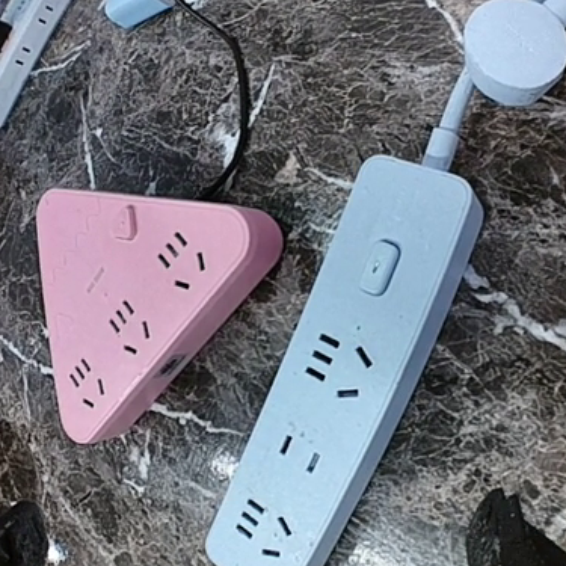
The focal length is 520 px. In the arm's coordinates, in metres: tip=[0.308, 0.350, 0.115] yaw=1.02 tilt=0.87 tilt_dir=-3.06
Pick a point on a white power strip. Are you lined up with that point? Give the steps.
White power strip: at (405, 240)
Where the gripper would land if lowered vertically: (417, 461)
Offset right in the image ≈ 0.007 m (measured in the arm's xy plane; from this camera angle, the point appears left of the landing spot)
Offset up in the image ≈ 0.076 m
Image right, in the arm's axes = (cos(yaw), sin(yaw)) = (cos(1.02), sin(1.02)) = (0.523, 0.852)
Image up, in the arm's axes = (-sin(yaw), cos(yaw)) = (-0.852, 0.523)
Move = offset right * image right + offset up * image up = 0.007 * (0.523, 0.852) + 0.076 * (-0.852, 0.523) = (-0.061, 0.046) m
Target = tip + move = (0.308, 0.350) + (-0.061, 0.046) = (0.247, 0.396) m
Length of the move = sqrt((-0.061)^2 + 0.046^2) = 0.076 m
Lined up (within 0.02 m)? 0.076 >= 0.02, so no
